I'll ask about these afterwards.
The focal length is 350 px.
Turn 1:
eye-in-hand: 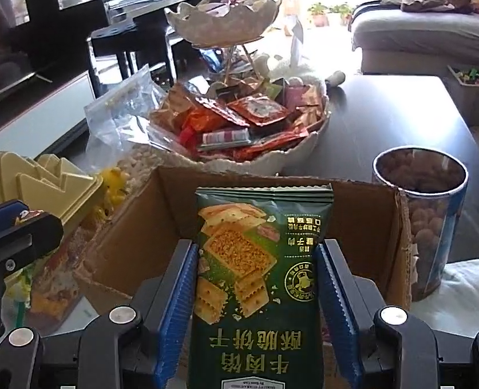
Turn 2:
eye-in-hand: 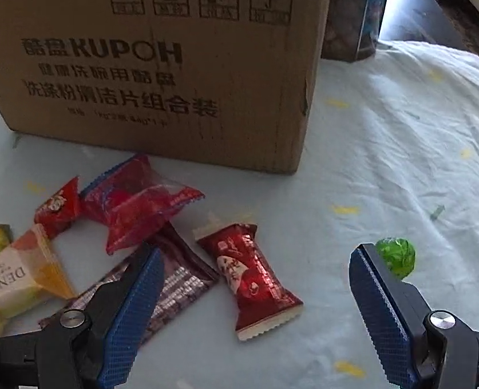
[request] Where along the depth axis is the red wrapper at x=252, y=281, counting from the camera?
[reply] Around 16 centimetres.
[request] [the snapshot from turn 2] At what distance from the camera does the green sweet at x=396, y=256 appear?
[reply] Around 16 centimetres.
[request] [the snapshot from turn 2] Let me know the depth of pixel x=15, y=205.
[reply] Around 21 centimetres.
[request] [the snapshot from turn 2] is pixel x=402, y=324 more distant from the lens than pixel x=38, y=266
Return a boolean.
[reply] False
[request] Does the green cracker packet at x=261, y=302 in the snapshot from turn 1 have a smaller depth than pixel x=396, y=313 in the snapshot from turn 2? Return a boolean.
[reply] False
